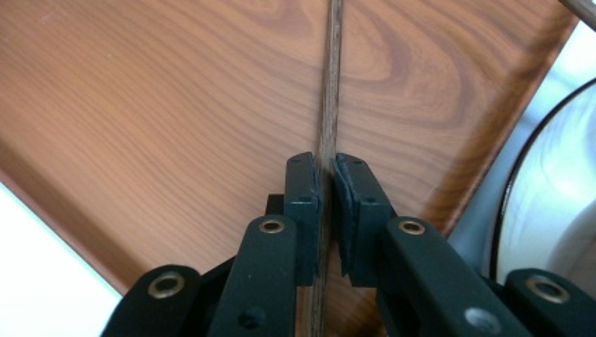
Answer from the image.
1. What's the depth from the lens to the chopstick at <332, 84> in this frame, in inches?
5in.
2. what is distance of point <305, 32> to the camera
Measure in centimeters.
14cm.
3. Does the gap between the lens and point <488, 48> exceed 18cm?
No.
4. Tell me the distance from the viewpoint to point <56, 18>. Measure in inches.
5in.
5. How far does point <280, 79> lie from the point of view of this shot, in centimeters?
13cm.
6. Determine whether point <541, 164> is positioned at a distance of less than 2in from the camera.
No.
